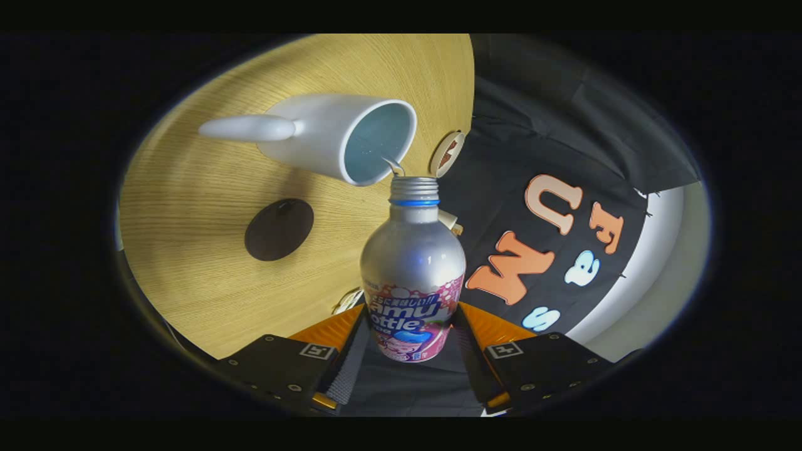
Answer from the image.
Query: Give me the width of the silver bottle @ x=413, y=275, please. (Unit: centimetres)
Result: 5.9 centimetres.
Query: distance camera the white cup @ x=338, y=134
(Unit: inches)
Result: 3.3 inches.
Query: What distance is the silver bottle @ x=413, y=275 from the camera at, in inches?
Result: 3.9 inches.
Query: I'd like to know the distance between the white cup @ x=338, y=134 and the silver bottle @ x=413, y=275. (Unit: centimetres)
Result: 8.8 centimetres.
